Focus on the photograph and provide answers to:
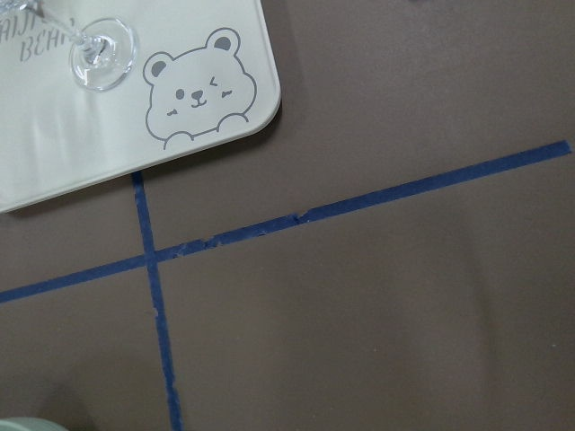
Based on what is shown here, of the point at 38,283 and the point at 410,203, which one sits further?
the point at 38,283

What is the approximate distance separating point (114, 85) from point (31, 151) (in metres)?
0.103

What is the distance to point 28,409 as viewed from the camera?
0.361 m

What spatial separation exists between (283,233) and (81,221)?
7.39 inches

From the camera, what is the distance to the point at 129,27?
1.257 feet

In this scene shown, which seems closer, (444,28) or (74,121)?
(444,28)

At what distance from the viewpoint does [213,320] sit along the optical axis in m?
0.330

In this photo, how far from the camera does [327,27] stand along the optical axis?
13.26 inches

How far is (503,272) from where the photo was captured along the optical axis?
11.14 inches

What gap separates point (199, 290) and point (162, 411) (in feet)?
0.328

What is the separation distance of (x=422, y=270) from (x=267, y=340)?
5.00 inches

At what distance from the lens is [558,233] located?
0.911ft

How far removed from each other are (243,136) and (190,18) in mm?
126

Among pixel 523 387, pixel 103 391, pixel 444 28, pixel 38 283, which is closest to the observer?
pixel 523 387

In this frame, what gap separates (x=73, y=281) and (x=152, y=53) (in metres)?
0.215

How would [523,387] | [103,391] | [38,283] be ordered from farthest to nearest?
[38,283] → [103,391] → [523,387]

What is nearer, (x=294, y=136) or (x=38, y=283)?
(x=294, y=136)

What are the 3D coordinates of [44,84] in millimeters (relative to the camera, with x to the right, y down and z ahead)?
(-236, -125, 400)

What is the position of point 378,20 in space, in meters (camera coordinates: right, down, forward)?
(0.071, -0.153, 0.327)

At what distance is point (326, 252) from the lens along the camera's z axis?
314 mm

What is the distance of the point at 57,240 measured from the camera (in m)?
0.376

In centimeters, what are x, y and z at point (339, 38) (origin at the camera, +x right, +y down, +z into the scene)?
(4.1, -14.1, 33.3)

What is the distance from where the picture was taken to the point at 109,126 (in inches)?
14.76
